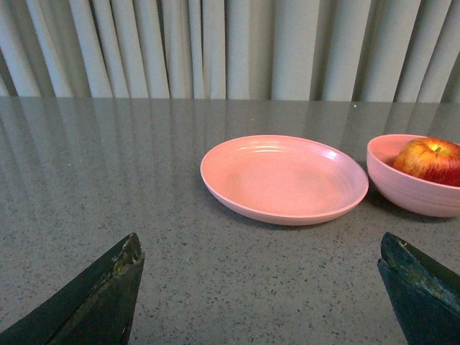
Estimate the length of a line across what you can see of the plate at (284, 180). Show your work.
True span ≈ 18.3 cm
Edge pixels: (200, 166), (366, 194)
Span in the image = √((366 - 200)² + (194 - 166)²) = 168 px
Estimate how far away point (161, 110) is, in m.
0.638
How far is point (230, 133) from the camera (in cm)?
52.3
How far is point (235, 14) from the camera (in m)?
0.611
